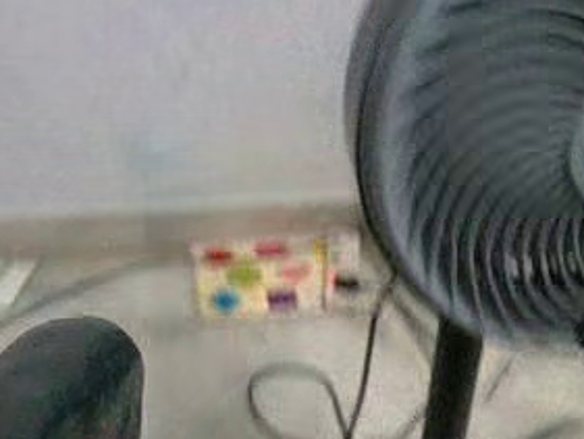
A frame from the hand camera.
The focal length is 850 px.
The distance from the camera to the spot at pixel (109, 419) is 0.089 metres.
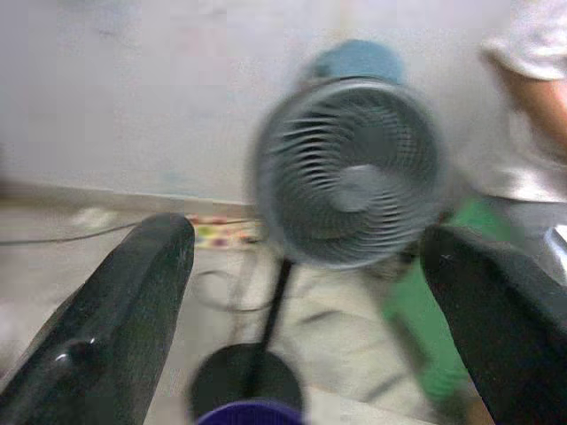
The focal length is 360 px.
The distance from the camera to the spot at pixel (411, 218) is 0.502 metres.
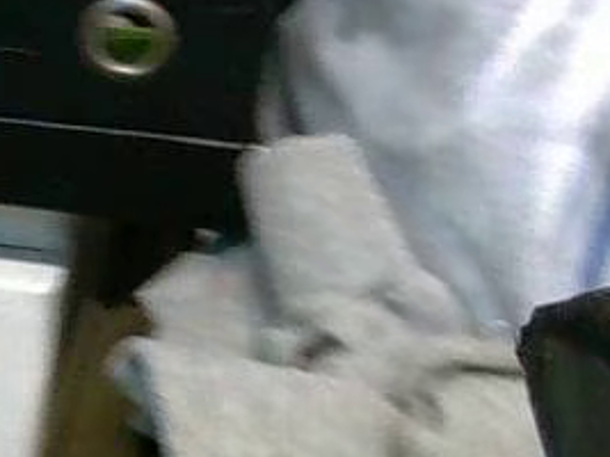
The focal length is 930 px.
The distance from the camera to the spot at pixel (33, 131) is 0.277 metres.
